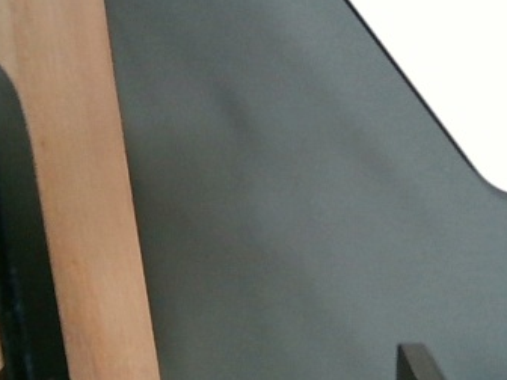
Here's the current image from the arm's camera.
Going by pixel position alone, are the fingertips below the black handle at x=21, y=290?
Yes.
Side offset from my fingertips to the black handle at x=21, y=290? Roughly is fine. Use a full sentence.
The left/right displacement of the black handle at x=21, y=290 relative to the tool tip is 0.04 metres to the left.
